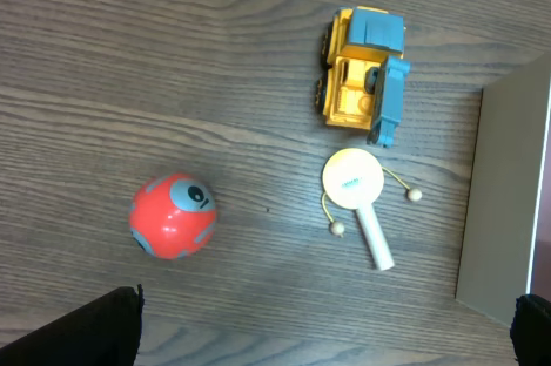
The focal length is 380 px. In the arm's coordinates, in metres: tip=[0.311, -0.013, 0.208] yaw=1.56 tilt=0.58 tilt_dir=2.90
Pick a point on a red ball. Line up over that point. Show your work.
Red ball: at (172, 211)
Where the gripper would land: (288, 242)
Error right in the picture: about -0.077 m
Error up in the picture: about 0.023 m
Picture right, in the arm's axes = (cos(yaw), sin(yaw)) = (cos(1.56), sin(1.56)) = (0.011, 1.000)
Picture up, in the arm's axes = (-sin(yaw), cos(yaw)) = (-1.000, 0.011)
Move = error right * picture right + error up * picture up = -0.077 * (0.011, 1.000) + 0.023 * (-1.000, 0.011) = (-0.024, -0.077) m
Goal = tip + move = (0.311, -0.013) + (-0.024, -0.077) = (0.287, -0.090) m
Distance to move = sqrt((-0.024)^2 + (-0.077)^2) = 0.081 m
Lined up before moving (within 0.02 m)? 0.081 >= 0.02, so no
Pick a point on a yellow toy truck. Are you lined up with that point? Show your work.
Yellow toy truck: at (360, 85)
Where the gripper would land: (288, 242)
Error right in the picture: about 0.046 m
Error up in the picture: about 0.115 m
Picture right, in the arm's axes = (cos(yaw), sin(yaw)) = (cos(1.56), sin(1.56)) = (0.011, 1.000)
Picture up, in the arm's axes = (-sin(yaw), cos(yaw)) = (-1.000, 0.011)
Move = error right * picture right + error up * picture up = 0.046 * (0.011, 1.000) + 0.115 * (-1.000, 0.011) = (-0.114, 0.047) m
Goal = tip + move = (0.311, -0.013) + (-0.114, 0.047) = (0.197, 0.034) m
Distance to move = sqrt((-0.114)^2 + 0.047^2) = 0.123 m
Lined up (within 0.02 m)? 0.123 >= 0.02, so no
